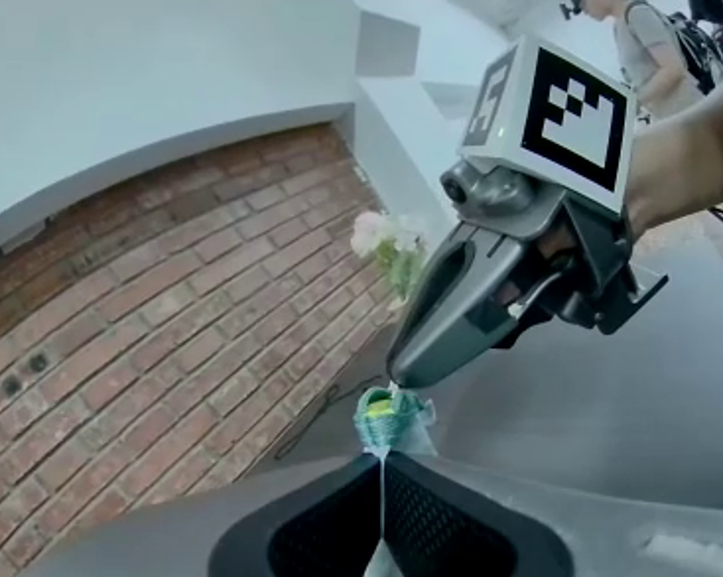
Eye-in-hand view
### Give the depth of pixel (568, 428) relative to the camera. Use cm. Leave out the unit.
26.1

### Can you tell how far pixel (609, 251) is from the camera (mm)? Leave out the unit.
109

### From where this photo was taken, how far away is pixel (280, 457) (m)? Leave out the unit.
0.555

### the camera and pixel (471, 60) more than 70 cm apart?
Yes

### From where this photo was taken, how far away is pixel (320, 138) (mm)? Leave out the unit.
975

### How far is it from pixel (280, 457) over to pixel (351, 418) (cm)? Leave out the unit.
17.8

